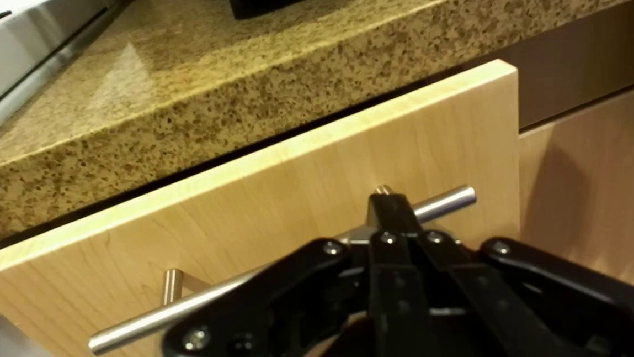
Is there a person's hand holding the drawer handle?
No, only a black gripper is at the handle.
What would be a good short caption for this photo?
Robot gripper at a drawer handle
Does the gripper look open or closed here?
It looks mostly closed, with its black parts meeting around the drawer handle.
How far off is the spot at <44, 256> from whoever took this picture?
Close to 8.0 inches.
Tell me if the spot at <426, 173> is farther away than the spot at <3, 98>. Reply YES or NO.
NO
